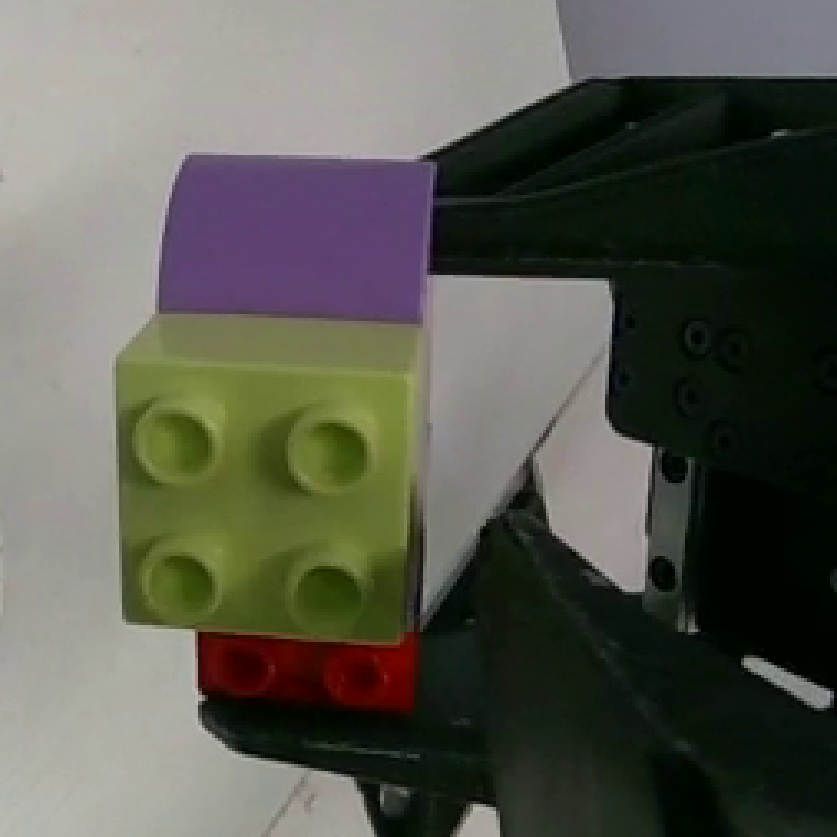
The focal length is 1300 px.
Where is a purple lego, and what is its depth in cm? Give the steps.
Pixel: (269, 236)
Edges: (166, 231), (427, 242)
Size in pixels = sqrt((427 - 166)^2 + (242 - 231)^2) = 261 px
True size ≈ 3.0 cm
Depth = focal length * true size / size in pixels = 1300 * 3.0 / 261 = 14.9 cm
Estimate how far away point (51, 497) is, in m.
0.41
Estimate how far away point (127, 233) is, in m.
0.43
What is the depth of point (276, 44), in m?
0.49
